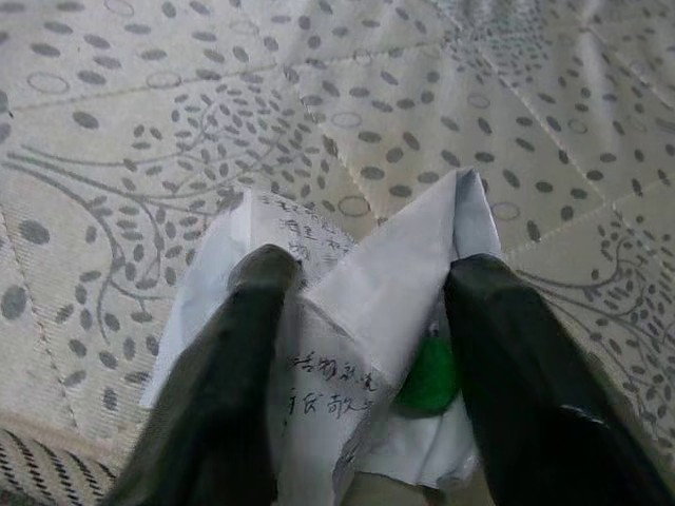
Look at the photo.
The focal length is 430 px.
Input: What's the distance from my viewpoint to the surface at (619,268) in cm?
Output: 16.1 cm.
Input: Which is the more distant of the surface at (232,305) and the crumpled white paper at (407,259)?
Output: The crumpled white paper at (407,259).
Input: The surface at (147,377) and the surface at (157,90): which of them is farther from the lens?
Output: The surface at (157,90).
